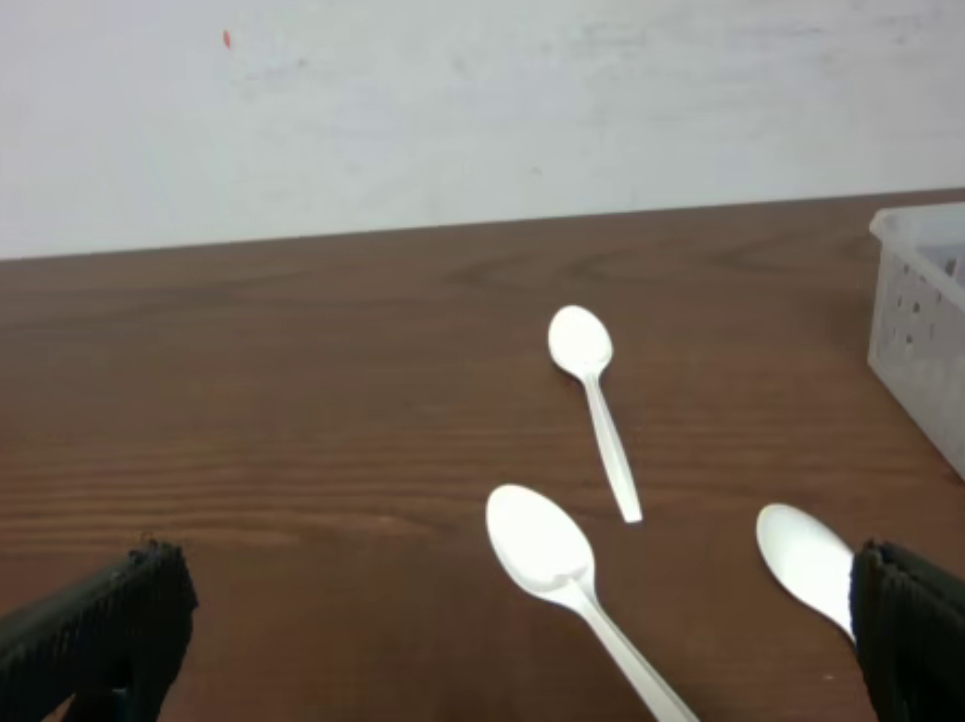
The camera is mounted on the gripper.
I need to know whether the white plastic spoon located at (x=807, y=558) is less than 0.6 m from the hand's fingertips. Answer yes or no. Yes.
